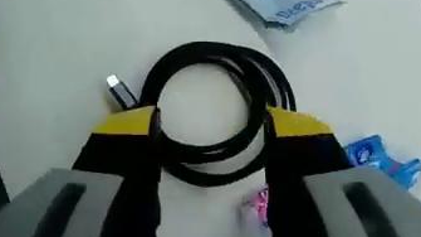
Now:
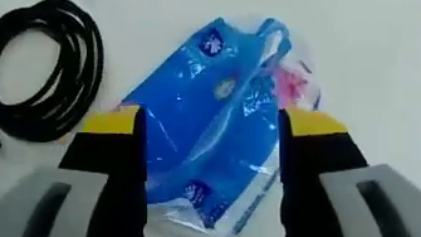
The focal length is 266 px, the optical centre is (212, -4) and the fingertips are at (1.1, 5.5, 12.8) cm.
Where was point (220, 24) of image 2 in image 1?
[376, 141]
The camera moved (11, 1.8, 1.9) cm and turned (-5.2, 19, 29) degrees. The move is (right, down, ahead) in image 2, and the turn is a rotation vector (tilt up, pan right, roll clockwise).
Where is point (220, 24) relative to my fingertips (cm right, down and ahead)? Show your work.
In image 1: (376, 141)
Lens distortion: too large to triangulate
Depth ≈ 19.4 cm
Right of the camera = (x − centre x) × depth ÷ focal length = (220 − 212) × 19.4 ÷ 266 = 0.6 cm
Down from the camera = (y − centre y) × depth ÷ focal length = (24 − (-4)) × 19.4 ÷ 266 = 2.0 cm
From the fingertips = (right, down, depth) − fingertips = (0.6, 2.0, 19.4) − (1.1, 5.5, 12.8) = (-0.5, -3.5, 6.6) cm
Would the fingertips close on that exact spot? no
